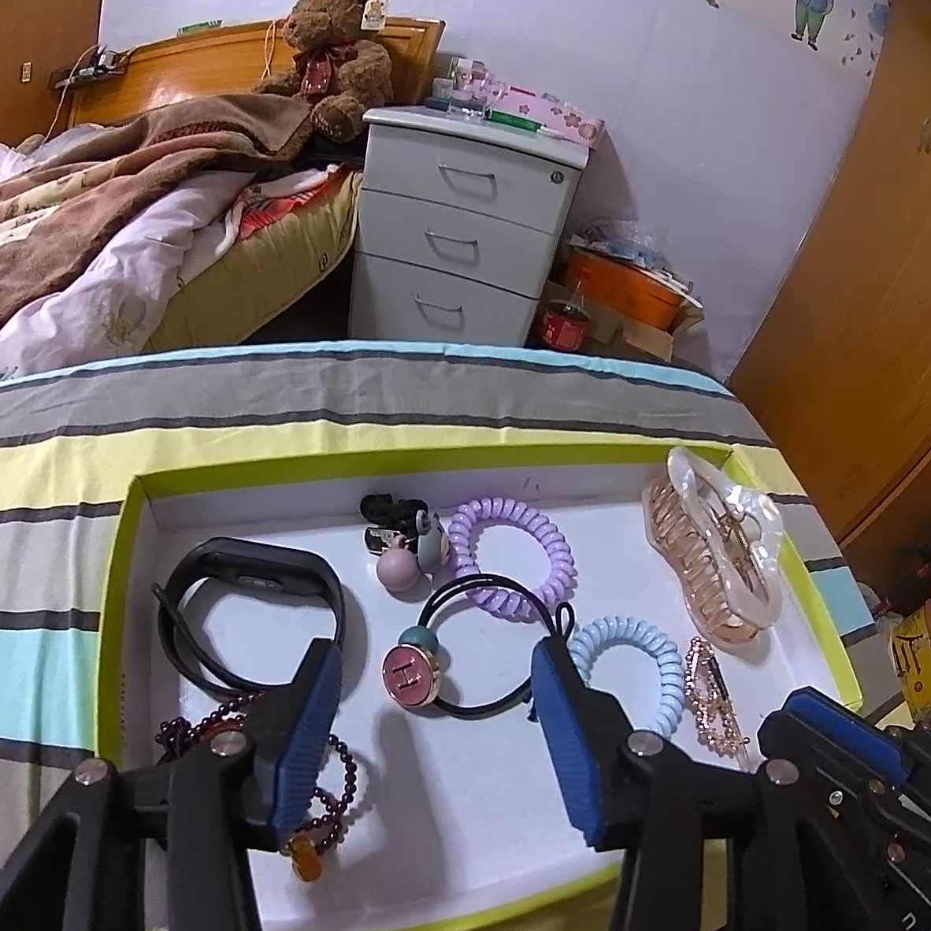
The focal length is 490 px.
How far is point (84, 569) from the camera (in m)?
0.154
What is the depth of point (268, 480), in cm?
16.8
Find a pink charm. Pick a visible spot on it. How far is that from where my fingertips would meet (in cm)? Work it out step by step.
Where the fingertips would meet: pixel (433, 651), depth ≈ 13.1 cm
Pink charm: pixel (412, 673), depth ≈ 14.6 cm
Forward = object depth - fingertip depth = 14.6 - 13.1 = 1.5 cm
Right of the fingertips ≈ -0.7 cm
Down from the fingertips ≈ 1.2 cm
Distance = √(forward² + right² + down²) = √(1.5² + (-0.7)² + 1.2²) = 2.0 cm
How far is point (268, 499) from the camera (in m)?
0.173
